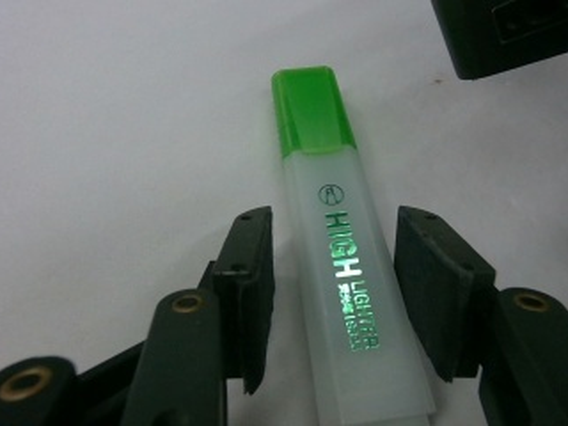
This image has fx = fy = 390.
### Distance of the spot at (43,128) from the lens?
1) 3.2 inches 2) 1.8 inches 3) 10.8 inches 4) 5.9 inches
4

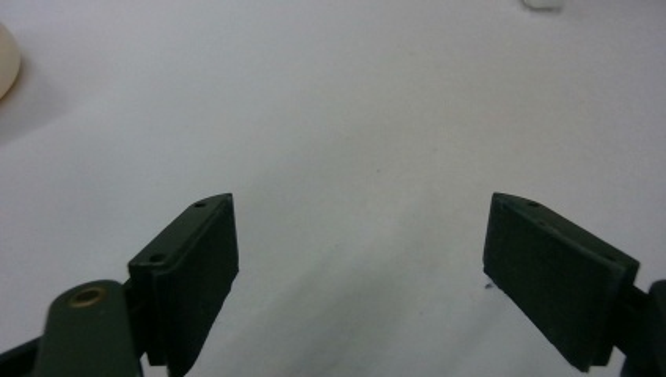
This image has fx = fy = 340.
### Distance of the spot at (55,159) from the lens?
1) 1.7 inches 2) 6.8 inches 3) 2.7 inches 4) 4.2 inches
2

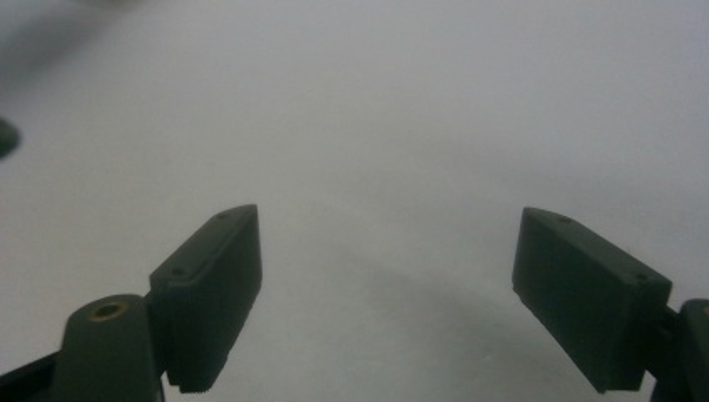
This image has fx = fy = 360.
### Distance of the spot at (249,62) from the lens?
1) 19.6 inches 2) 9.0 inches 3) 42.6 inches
2

